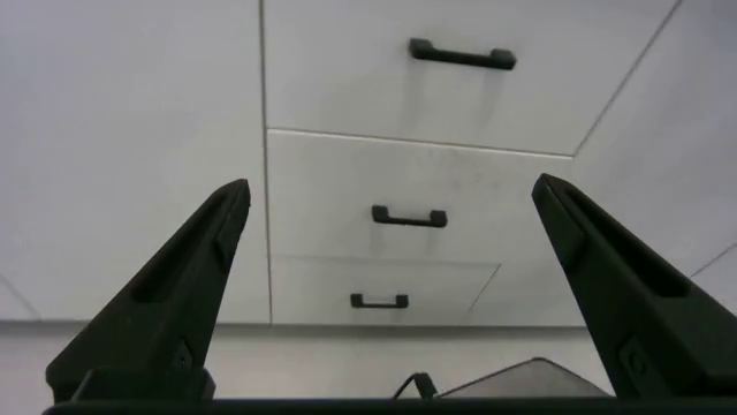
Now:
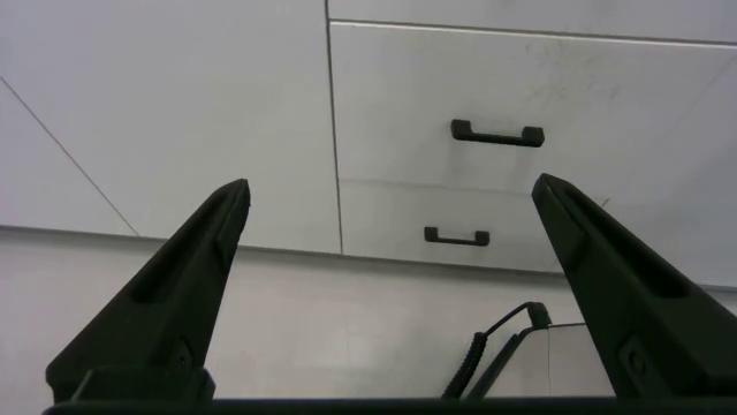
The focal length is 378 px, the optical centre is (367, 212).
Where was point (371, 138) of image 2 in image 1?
[301, 221]
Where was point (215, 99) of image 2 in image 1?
[151, 188]
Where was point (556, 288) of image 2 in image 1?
[467, 339]
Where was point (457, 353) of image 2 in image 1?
hidden
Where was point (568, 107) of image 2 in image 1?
[463, 197]
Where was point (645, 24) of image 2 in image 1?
[511, 141]
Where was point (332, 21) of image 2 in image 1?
[269, 129]
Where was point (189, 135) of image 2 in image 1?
[118, 219]
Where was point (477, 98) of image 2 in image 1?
[392, 189]
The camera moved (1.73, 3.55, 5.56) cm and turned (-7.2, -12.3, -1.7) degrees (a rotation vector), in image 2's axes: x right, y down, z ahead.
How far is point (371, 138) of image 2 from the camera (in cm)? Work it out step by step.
In image 1: (301, 221)
Lens distortion: small
With the camera's turn undone = (301, 221) rotated by (7.2, 12.3, 1.7) degrees = (383, 173)
Shift in y = 173 - 138 = 35 px
Pixels from centre = 173 - 212 = -39 px
Depth = (focal length × move down - pixels from centre × move ahead) / shift = (378 × 3.55 - (-39) × 5.56) / 35 = (1341.9 - (-216.84)) / 35 = 1558.74 / 35 = 44.5 cm
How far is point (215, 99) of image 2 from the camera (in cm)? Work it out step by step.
In image 1: (151, 188)
Lens distortion: small
With the camera's turn undone = (151, 188) rotated by (7.2, 12.3, 1.7) degrees = (247, 139)
Shift in y = 139 - 99 = 40 px
Pixels from centre = 139 - 212 = -73 px
Depth = (focal length × move down - pixels from centre × move ahead) / shift = (378 × 3.55 - (-73) × 5.56) / 40 = (1341.9 - (-405.88)) / 40 = 1747.78 / 40 = 43.7 cm
